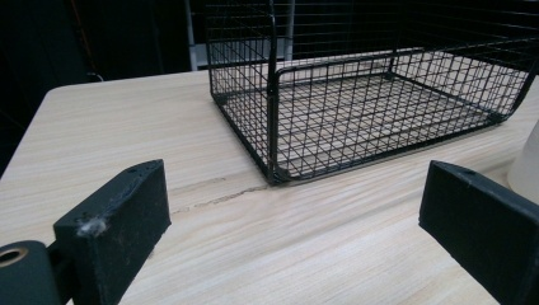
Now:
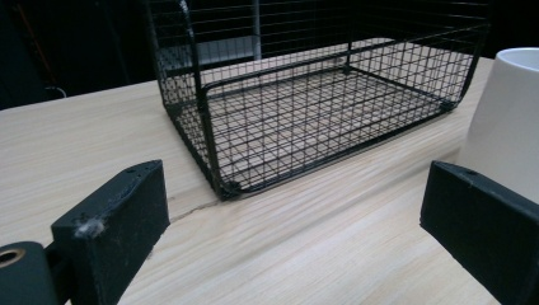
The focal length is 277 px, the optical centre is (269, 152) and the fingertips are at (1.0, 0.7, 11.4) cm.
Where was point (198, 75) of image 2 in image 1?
[270, 61]
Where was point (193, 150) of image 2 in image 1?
[242, 137]
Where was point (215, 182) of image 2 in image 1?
[269, 166]
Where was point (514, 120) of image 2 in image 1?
out of view
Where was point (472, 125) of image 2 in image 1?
[530, 138]
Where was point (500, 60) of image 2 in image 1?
out of view
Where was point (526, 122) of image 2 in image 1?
out of view
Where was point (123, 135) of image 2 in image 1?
[173, 118]
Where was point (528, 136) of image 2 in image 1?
out of view
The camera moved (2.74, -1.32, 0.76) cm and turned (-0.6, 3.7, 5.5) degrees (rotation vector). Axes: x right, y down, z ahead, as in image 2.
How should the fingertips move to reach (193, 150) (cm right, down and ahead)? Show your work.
In image 1: (242, 137)
Lens distortion: small
Corrected for the turn = (242, 137) rotated by (0.6, -3.7, -5.5) degrees = (222, 137)
Disparity in x = 222 - 193 = 29 px
Pixels from centre = 222 - 269 = -47 px
Depth = (focal length · move right - pixels from centre · move ahead) / disparity = (277 · 2.74 - (-47) · 0.76) / 29 = (758.98 - (-35.72)) / 29 = 794.7 / 29 = 27.4 cm
Right of the camera = (x - centre x) · depth / focal length = (193 - 269) · 27.4 / 277 = -7.5 cm
Down from the camera = (y - centre y) · depth / focal length = (150 - 152) · 27.4 / 277 = -0.2 cm
Offset = (right, down, depth) - fingertips = (-7.5, -0.2, 27.4) - (1.0, 0.7, 11.4) = (-8.5, -0.9, 16.0) cm
Would closing now pinch that exact spot? no
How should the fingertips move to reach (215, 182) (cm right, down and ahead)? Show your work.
In image 1: (269, 166)
Lens distortion: small
Corrected for the turn = (269, 166) rotated by (0.6, -3.7, -5.5) degrees = (252, 164)
Disparity in x = 252 - 215 = 37 px
Pixels from centre = 252 - 269 = -17 px
Depth = (focal length · move right - pixels from centre · move ahead) / disparity = (277 · 2.74 - (-17) · 0.76) / 37 = (758.98 - (-12.92)) / 37 = 771.9 / 37 = 20.9 cm
Right of the camera = (x - centre x) · depth / focal length = (215 - 269) · 20.9 / 277 = -4.1 cm
Down from the camera = (y - centre y) · depth / focal length = (182 - 152) · 20.9 / 277 = 2.3 cm
Offset = (right, down, depth) - fingertips = (-4.1, 2.3, 20.9) - (1.0, 0.7, 11.4) = (-5.1, 1.6, 9.5) cm
Would closing now pinch that exact spot? no
